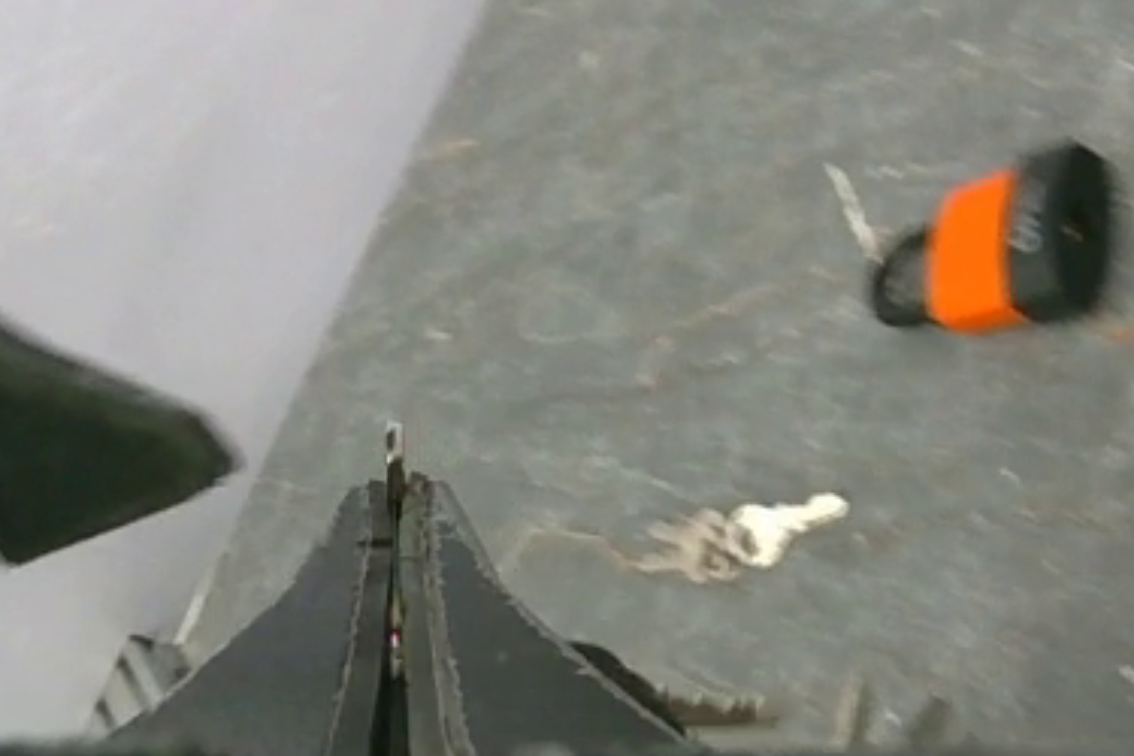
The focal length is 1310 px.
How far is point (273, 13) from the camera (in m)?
0.78
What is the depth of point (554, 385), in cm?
53.7
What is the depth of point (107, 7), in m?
0.74
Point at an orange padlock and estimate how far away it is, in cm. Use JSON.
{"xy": [993, 243], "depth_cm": 34.6}
